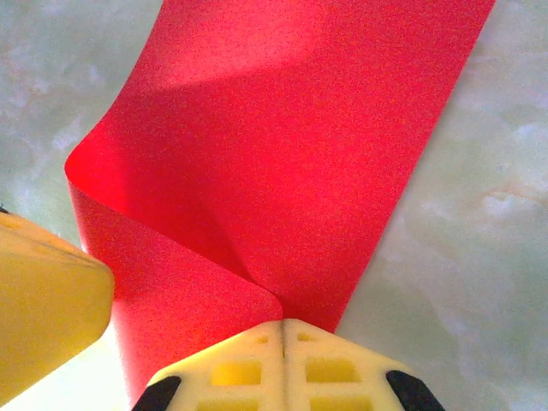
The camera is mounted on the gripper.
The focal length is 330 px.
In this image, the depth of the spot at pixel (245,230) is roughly 10.1 centimeters.
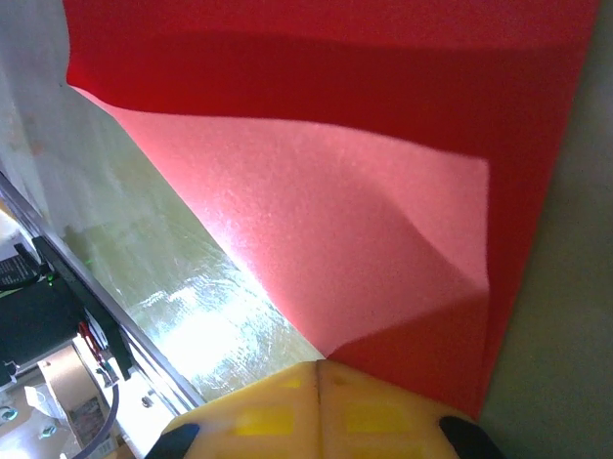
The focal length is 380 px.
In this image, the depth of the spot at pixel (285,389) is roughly 7.5 centimeters.
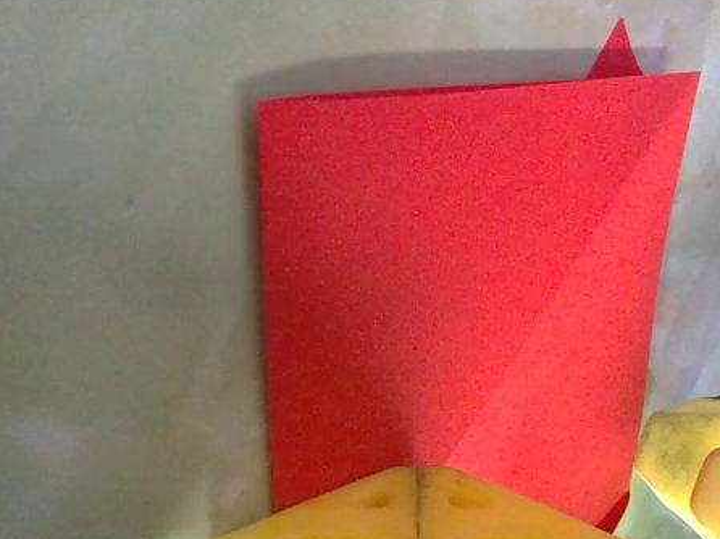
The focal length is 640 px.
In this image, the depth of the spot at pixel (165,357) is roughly 6.3 centimeters.
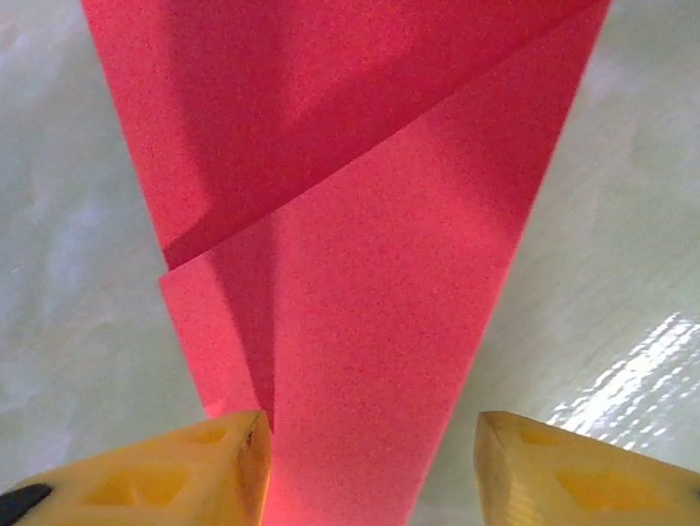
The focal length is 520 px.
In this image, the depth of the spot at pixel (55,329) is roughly 12.2 centimeters.
